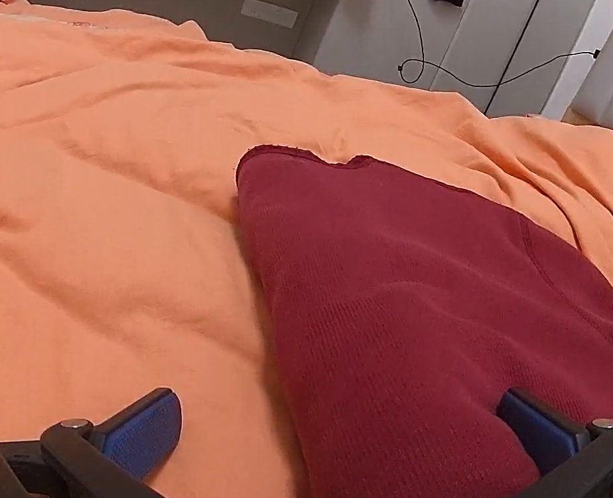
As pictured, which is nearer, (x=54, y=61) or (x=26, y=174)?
(x=26, y=174)

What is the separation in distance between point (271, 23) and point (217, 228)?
7.288 feet

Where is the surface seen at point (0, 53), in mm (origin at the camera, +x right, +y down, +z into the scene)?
(-308, -200, 398)

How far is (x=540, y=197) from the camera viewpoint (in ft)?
1.527

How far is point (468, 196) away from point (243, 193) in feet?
0.457

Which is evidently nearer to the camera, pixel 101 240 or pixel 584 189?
pixel 101 240

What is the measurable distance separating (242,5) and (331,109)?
1897mm

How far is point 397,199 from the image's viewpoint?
26.8cm

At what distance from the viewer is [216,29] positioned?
7.166 feet

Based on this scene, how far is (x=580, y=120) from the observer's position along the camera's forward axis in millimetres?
1432

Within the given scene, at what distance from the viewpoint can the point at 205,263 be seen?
23.4 cm

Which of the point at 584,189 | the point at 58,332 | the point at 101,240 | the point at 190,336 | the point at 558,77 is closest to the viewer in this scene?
the point at 58,332

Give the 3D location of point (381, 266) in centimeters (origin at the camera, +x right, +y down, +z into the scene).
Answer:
(2.8, 0.6, 18.4)

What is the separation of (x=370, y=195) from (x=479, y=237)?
0.065m

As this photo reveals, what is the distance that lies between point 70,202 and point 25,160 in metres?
0.059

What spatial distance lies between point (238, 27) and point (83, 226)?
2.247 metres

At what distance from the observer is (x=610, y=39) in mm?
1331

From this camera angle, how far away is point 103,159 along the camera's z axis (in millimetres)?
306

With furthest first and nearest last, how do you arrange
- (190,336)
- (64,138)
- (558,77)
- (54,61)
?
(558,77)
(54,61)
(64,138)
(190,336)

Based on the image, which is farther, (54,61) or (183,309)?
(54,61)

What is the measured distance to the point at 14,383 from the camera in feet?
0.442

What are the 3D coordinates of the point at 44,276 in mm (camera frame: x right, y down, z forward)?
(-108, 10, 184)

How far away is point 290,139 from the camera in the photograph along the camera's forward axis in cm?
43.3
